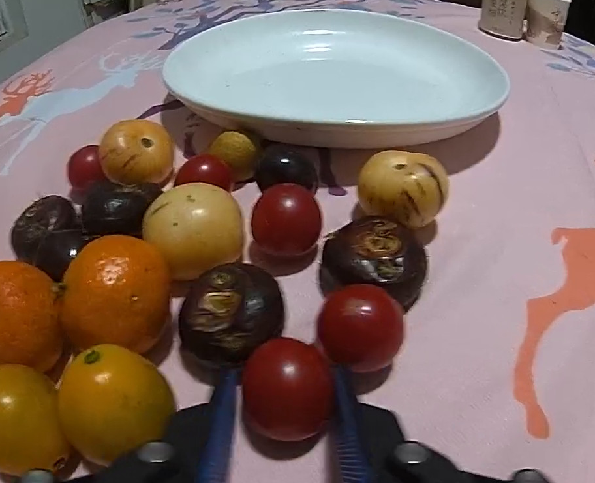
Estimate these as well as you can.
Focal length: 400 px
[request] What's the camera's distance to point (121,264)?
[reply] 0.121 m
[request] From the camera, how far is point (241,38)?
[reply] 0.343 m
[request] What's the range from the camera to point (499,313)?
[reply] 0.147 m
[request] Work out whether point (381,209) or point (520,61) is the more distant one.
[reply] point (520,61)
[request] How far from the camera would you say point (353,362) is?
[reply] 0.119 m
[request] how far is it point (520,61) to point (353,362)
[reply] 0.450 m
